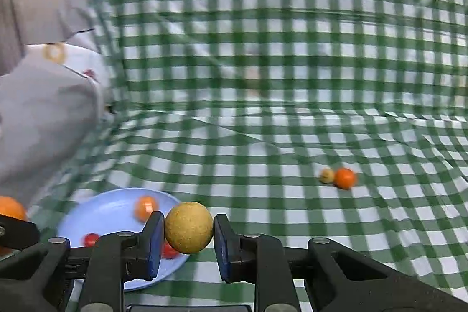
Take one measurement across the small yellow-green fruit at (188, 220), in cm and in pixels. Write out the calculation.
Real span ≈ 2.2 cm
Endpoints: (188, 202), (188, 254)
Apparent span = 254 − 202 = 52 px
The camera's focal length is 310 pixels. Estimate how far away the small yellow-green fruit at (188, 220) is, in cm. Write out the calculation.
Distance = focal length × real span ÷ apparent span = 310 × 2.2 ÷ 52 = 13.1 cm
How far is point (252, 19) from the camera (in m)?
0.698
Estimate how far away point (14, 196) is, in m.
0.456
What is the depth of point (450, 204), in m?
0.408
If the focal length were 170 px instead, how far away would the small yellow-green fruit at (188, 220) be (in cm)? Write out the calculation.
Distance = focal length × real span ÷ apparent span = 170 × 2.2 ÷ 52 = 7.2 cm
